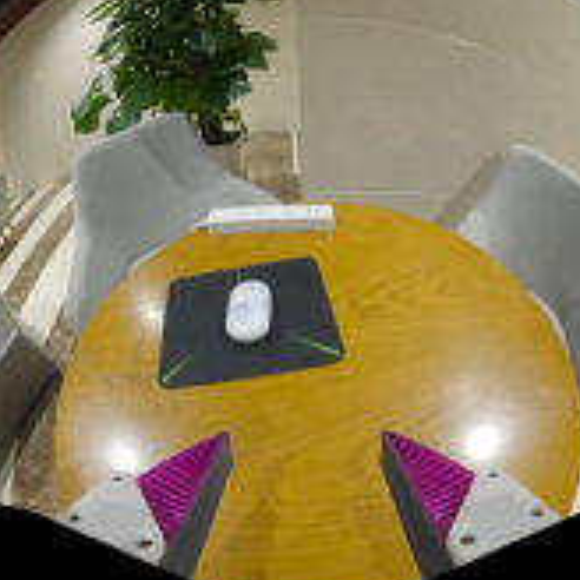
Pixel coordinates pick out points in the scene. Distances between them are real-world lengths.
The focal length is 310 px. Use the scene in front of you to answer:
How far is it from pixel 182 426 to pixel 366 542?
0.249 metres

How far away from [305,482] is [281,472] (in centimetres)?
2.9

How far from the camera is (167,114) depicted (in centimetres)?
95.6

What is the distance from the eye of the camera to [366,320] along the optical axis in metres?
0.422

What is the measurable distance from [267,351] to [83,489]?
12.76 inches

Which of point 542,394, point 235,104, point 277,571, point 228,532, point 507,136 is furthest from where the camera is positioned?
point 235,104

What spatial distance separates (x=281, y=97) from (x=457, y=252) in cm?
335.5

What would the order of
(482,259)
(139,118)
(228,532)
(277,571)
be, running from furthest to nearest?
(139,118)
(482,259)
(228,532)
(277,571)

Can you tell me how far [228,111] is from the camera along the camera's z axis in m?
1.511

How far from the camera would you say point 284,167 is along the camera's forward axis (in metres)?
2.638

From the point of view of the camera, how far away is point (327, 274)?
48.9 centimetres

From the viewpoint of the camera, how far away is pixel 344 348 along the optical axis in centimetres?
39.3

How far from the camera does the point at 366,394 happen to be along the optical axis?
0.346 m

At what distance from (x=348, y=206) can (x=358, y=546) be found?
592 millimetres

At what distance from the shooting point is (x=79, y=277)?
2.428 ft

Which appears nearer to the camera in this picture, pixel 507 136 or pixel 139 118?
pixel 507 136

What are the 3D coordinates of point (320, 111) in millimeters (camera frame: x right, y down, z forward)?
(81, -544, 821)

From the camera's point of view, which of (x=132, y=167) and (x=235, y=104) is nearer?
(x=132, y=167)

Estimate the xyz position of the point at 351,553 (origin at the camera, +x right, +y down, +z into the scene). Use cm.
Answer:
(5.8, 26.1, 21.9)

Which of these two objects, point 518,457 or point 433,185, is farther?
point 433,185

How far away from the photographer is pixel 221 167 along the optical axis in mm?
1096

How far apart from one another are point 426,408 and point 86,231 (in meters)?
1.093

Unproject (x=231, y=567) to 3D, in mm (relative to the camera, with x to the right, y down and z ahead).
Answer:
(-67, 279, 213)
